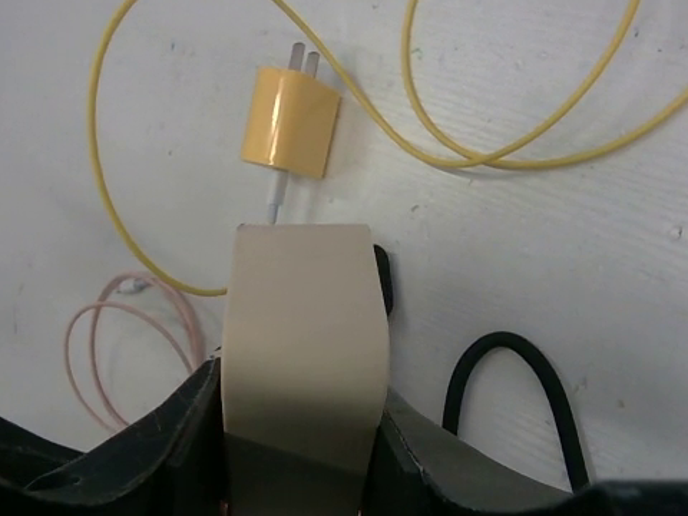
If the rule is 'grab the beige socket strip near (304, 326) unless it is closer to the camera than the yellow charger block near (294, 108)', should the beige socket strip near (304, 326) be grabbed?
no
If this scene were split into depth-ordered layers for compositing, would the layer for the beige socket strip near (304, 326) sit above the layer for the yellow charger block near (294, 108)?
yes
